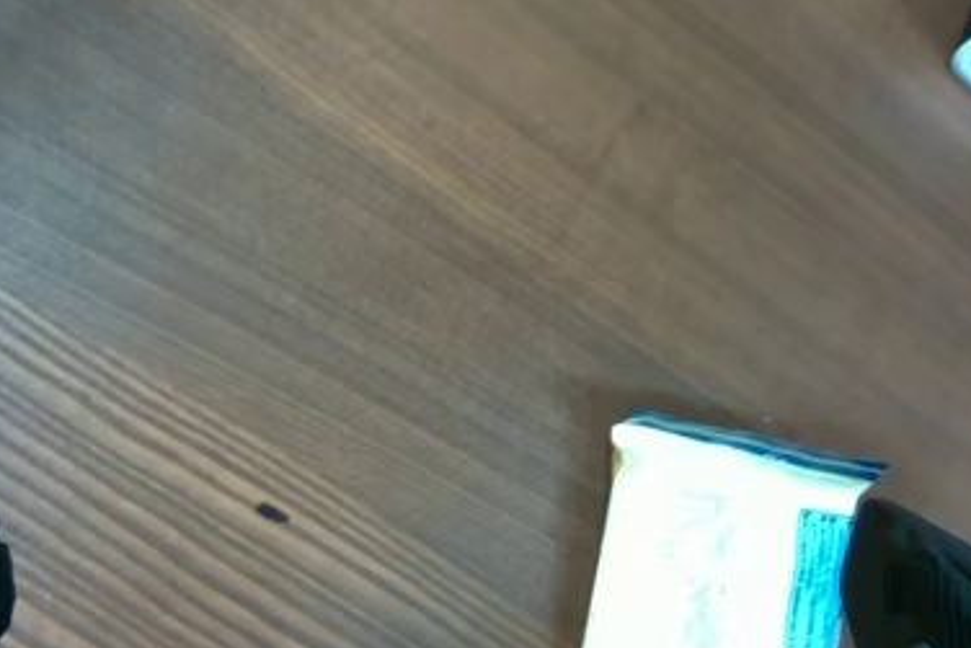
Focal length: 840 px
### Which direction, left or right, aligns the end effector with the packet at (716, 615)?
right

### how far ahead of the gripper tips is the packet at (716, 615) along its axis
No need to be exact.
around 7 inches

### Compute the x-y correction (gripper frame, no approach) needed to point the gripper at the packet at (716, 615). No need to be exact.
right by 5 inches / down by 8 inches

